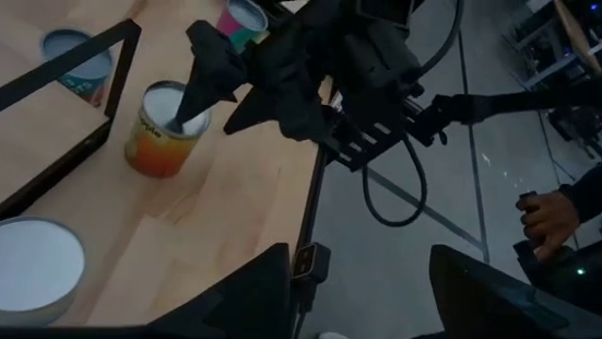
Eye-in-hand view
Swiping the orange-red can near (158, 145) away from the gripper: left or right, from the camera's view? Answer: Left.
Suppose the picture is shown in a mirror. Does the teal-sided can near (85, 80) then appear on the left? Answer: No.
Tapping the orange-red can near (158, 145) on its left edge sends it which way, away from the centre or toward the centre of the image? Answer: Toward the centre.
